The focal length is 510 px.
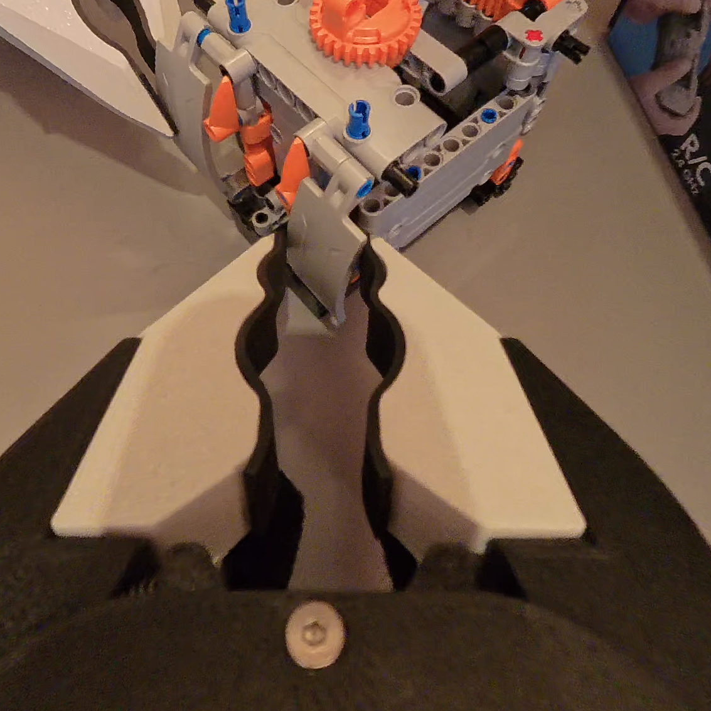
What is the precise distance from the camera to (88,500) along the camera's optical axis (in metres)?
0.07

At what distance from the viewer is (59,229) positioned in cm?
21.0

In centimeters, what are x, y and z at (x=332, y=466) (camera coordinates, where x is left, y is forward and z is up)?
(1.0, 19.6, -3.8)

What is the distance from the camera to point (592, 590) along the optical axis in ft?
0.21

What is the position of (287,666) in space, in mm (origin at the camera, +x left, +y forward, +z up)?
(7, 52, -28)

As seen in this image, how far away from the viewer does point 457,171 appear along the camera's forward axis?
0.458 feet

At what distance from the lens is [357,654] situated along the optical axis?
0.05m

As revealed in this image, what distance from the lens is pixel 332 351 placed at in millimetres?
205

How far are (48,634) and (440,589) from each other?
4.0cm

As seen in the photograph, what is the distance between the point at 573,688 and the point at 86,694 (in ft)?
0.14

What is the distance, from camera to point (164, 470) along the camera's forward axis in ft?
0.23

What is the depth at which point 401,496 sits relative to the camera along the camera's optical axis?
0.244 feet

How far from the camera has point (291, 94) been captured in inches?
4.78

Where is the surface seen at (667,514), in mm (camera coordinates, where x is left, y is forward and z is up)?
(-39, 71, -19)
